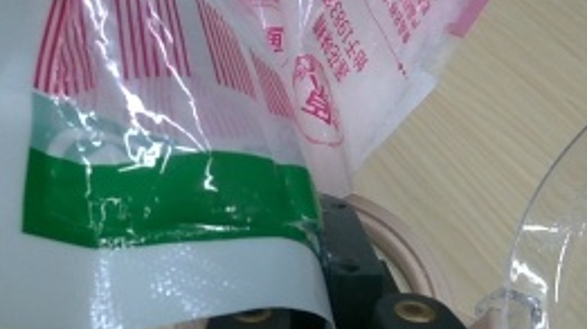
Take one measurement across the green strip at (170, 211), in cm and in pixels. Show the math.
Actual size: about 1.5 cm
Endpoints: (170, 243), (171, 157)
Size in pixels = sqrt((171 - 170)^2 + (243 - 157)^2) = 86 px
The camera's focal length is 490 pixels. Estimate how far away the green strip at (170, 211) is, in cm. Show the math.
Depth = focal length * actual size / size in pixels = 490 * 1.5 / 86 = 8.5 cm
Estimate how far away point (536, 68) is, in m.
0.379
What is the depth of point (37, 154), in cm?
7.9
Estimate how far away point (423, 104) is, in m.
0.335
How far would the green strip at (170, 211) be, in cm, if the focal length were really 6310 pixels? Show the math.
Depth = focal length * actual size / size in pixels = 6310 * 1.5 / 86 = 110.1 cm
